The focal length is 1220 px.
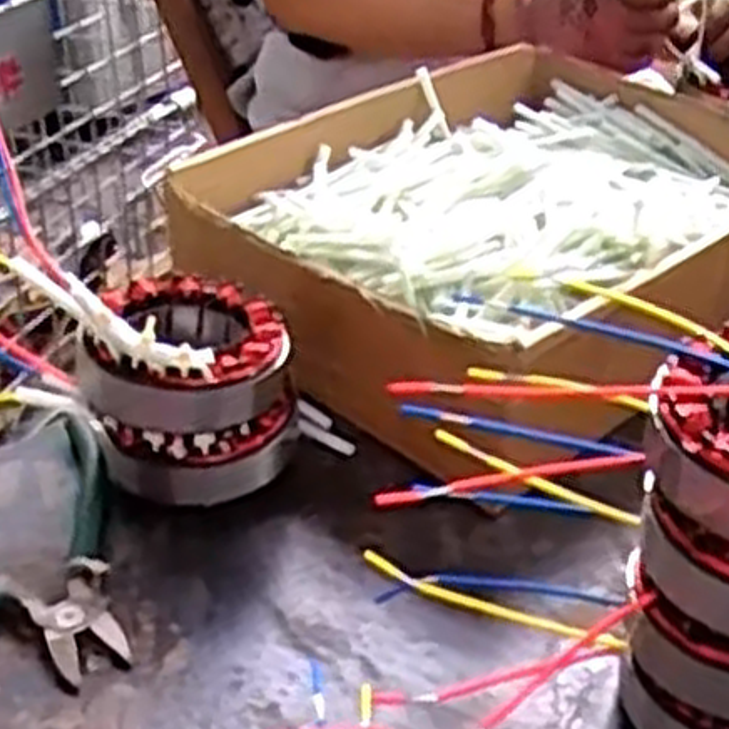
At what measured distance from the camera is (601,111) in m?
0.757

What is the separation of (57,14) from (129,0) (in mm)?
77

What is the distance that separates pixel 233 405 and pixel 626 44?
1.728ft

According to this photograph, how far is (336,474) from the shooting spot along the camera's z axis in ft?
1.913

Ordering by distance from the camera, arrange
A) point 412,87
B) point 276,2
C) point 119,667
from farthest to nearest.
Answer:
point 276,2 → point 412,87 → point 119,667

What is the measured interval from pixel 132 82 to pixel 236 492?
3.128 ft

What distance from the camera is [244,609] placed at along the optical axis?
0.516 m

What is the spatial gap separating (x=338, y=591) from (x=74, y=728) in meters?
0.114

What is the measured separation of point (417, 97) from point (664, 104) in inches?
6.38

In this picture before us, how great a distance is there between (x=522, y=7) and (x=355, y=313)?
1.479 ft

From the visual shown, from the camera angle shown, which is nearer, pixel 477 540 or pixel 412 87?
pixel 477 540

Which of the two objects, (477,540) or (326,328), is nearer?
(477,540)

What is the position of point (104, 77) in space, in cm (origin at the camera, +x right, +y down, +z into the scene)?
(-29.1, -32.3, 138.0)

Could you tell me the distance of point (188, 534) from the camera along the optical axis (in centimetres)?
55.4

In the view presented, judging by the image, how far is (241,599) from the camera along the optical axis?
52.1 cm

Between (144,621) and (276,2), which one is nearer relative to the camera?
(144,621)

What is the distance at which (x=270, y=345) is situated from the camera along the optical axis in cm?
52.4

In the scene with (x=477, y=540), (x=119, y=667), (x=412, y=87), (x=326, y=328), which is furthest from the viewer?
(x=412, y=87)

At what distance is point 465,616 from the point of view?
1.640 ft

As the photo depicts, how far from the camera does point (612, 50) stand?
2.974ft

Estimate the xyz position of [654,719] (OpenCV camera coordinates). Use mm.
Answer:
(104, 127, 441)

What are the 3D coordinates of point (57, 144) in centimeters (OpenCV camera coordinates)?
(-33.1, -24.0, 134.6)

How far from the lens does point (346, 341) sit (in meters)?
0.599
